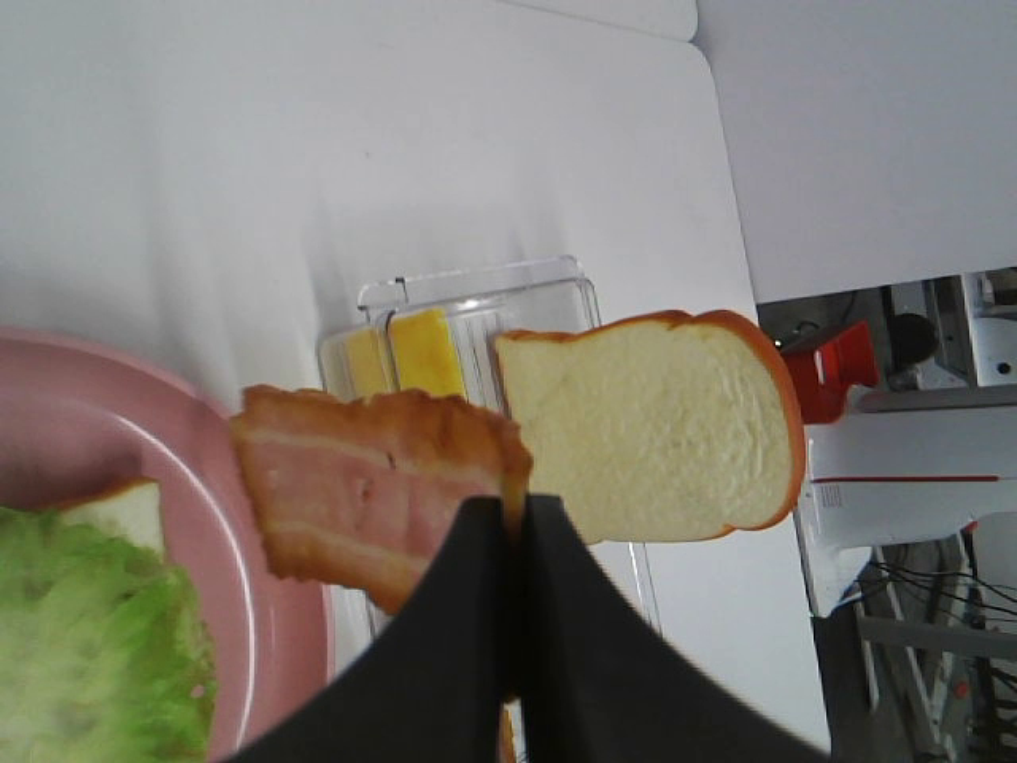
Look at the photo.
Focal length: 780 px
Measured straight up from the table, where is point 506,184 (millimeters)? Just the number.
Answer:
0
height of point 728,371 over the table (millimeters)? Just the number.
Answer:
120
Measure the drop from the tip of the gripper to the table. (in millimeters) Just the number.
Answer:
187
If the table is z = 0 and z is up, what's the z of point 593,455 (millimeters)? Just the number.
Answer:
52
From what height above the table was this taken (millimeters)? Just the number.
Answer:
272
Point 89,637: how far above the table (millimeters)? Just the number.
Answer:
37
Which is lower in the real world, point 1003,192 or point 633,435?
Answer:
point 633,435
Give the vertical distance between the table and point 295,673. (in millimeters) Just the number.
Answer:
24
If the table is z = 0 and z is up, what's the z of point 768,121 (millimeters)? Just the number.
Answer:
37
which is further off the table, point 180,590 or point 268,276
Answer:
point 180,590
